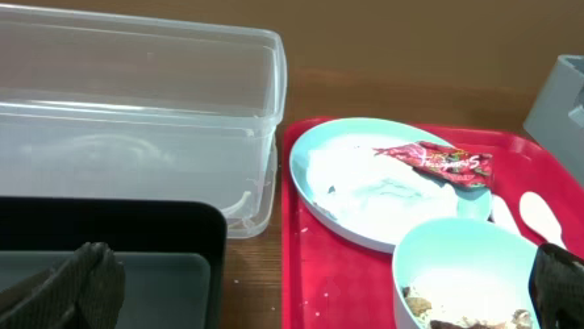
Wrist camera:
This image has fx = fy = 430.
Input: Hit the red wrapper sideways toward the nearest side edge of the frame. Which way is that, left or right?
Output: Right
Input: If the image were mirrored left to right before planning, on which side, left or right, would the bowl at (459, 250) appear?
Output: Left
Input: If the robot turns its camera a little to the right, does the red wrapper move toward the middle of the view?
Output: Yes
